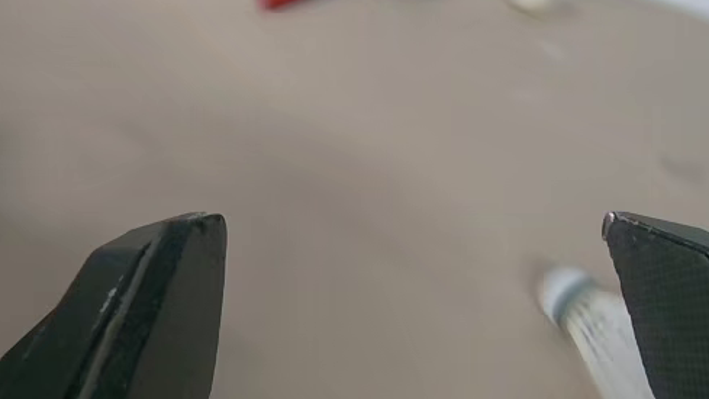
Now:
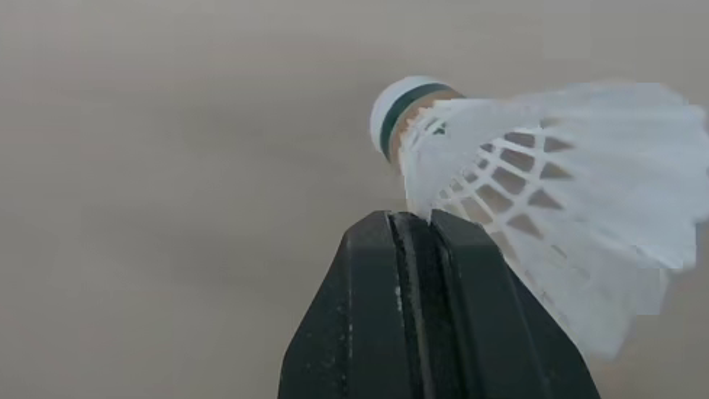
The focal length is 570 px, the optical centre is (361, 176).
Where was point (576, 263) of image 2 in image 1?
[595, 353]
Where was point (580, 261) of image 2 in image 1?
[598, 353]
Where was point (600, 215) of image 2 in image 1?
[616, 330]
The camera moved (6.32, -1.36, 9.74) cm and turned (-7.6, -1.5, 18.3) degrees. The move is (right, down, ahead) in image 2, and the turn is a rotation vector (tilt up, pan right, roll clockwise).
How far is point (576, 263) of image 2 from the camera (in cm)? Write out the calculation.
Match in image 1: (595, 353)
Lens distortion: small
With the camera's turn undone = (595, 353) rotated by (7.6, 1.5, -18.3) degrees = (638, 193)
Parallax in y = 193 − 263 = -70 px
Pixels from centre = 193 − 176 = 17 px
Depth = (focal length × move down − pixels from centre × move ahead) / parallax = (570 × (-1.36) − 17 × 9.74) / (-70) = (-775.2 − 165.58) / (-70) = -940.78 / (-70) = 13.4 cm
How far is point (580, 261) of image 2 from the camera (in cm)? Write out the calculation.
Match in image 1: (598, 353)
Lens distortion: small
With the camera's turn undone = (598, 353) rotated by (7.6, 1.5, -18.3) degrees = (641, 192)
Parallax in y = 192 − 261 = -69 px
Pixels from centre = 192 − 176 = 16 px
Depth = (focal length × move down − pixels from centre × move ahead) / parallax = (570 × (-1.36) − 16 × 9.74) / (-69) = (-775.2 − 155.84) / (-69) = -931.04 / (-69) = 13.5 cm
